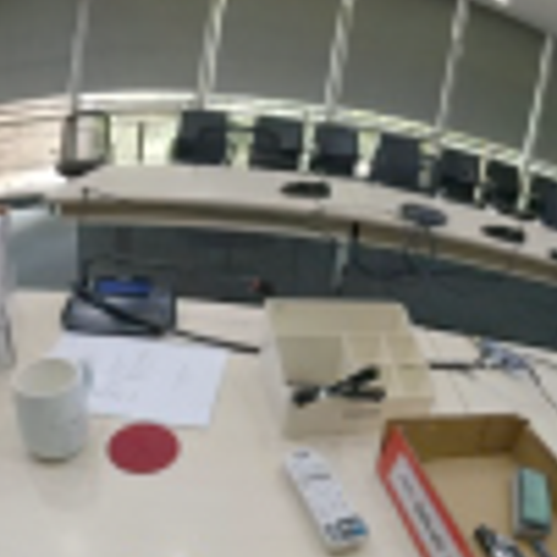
The red coaster at (146,449) has a depth from the camera of 55 cm.
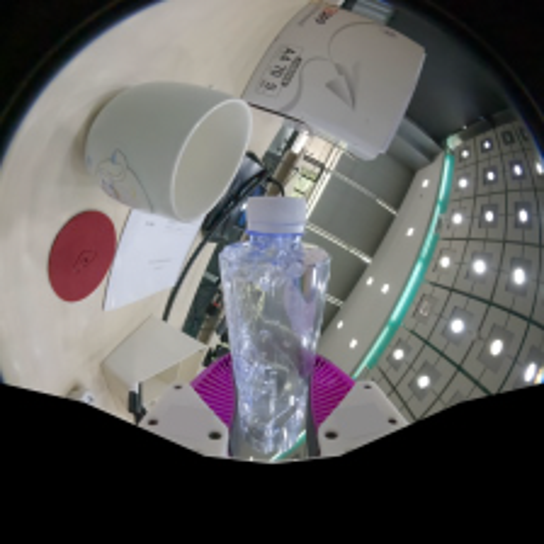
The white cup at (171,151) has a depth from the camera of 7 cm.
